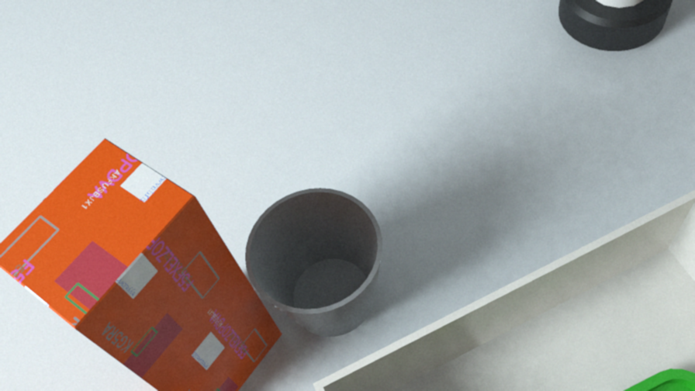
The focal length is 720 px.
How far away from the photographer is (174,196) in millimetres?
337

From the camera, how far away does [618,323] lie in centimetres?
47.2

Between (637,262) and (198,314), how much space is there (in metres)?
0.295

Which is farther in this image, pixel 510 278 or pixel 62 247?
pixel 510 278

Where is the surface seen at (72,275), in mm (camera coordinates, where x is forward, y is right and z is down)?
(323, -124, 36)

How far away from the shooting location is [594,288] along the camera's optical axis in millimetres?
486

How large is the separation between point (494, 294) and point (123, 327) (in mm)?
207

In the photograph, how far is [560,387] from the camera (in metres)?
0.456

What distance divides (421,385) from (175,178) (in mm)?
261

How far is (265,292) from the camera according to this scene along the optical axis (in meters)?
0.435

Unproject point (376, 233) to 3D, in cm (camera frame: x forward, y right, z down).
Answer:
(44.4, 1.8, 2.3)

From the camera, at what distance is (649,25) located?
0.562 metres

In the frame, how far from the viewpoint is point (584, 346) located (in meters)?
0.467

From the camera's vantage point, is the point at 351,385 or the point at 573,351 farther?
the point at 573,351

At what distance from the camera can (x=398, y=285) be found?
50.9 cm

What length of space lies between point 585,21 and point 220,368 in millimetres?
385

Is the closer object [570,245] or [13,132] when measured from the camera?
[570,245]
